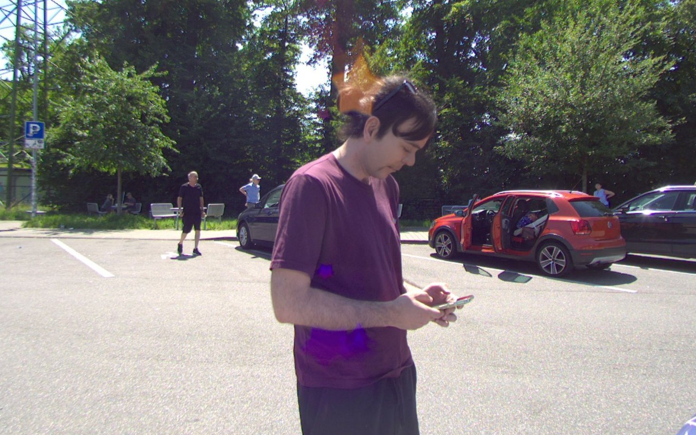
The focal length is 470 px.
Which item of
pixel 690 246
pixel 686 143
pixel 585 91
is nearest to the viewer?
pixel 690 246

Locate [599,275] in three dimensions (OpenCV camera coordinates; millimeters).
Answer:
(4343, 946, 8588)

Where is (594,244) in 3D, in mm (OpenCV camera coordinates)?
(4092, 416, 8216)

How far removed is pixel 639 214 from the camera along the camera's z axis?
10118 mm

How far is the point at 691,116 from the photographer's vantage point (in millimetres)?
20139

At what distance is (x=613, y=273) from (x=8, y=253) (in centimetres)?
1236

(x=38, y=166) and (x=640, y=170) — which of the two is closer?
(x=640, y=170)

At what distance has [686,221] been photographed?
9489 millimetres

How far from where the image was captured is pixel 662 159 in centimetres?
2036

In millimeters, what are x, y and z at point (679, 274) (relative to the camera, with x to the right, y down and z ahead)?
(5786, 940, 8754)

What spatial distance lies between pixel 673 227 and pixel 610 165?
9398 millimetres

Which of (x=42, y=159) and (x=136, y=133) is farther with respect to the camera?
(x=42, y=159)

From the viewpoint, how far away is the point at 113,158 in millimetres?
16969

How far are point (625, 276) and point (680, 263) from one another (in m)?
2.46

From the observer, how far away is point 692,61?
21994 millimetres

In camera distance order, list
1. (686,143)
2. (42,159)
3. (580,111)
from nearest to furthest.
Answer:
(580,111), (686,143), (42,159)

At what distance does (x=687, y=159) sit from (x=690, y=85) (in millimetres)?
4065

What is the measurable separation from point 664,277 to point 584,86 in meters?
11.2

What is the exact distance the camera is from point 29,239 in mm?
12739

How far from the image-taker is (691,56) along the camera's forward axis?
22.5 m

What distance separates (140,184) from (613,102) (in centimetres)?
2608

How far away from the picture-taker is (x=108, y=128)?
17703mm

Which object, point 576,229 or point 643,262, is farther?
point 643,262
